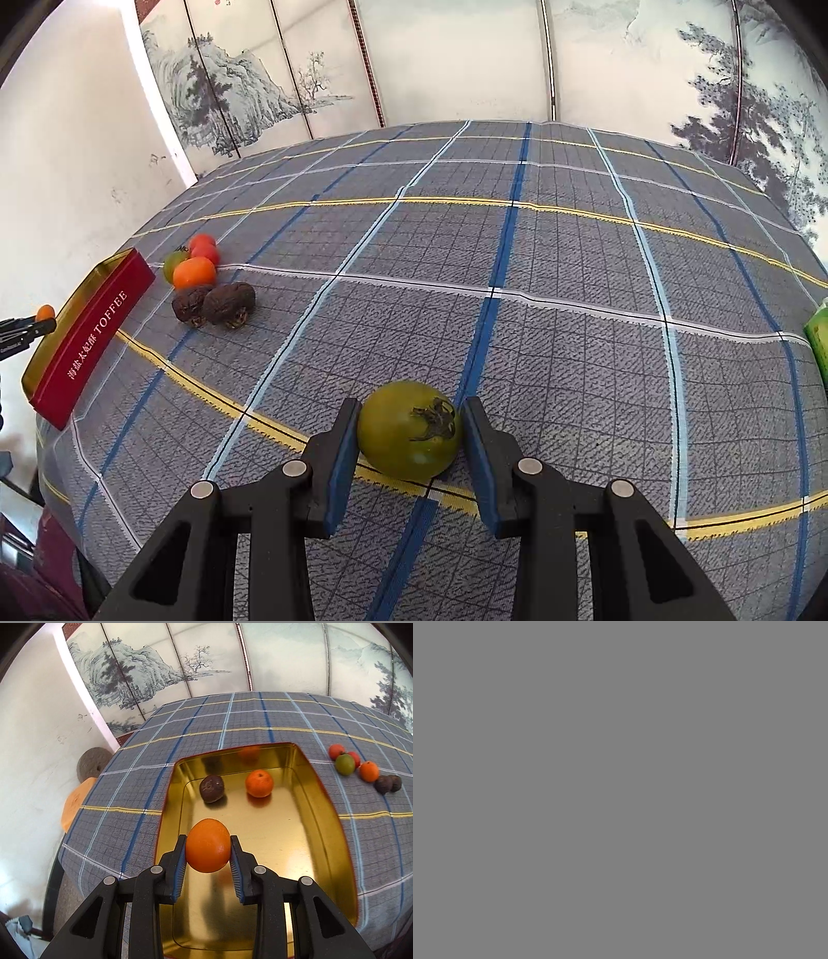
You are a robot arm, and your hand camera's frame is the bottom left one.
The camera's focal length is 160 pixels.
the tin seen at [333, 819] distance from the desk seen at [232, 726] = 30.2 cm
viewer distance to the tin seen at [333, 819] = 12.0 cm
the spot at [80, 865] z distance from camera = 20.5 cm
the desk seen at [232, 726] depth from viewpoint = 34.5 cm
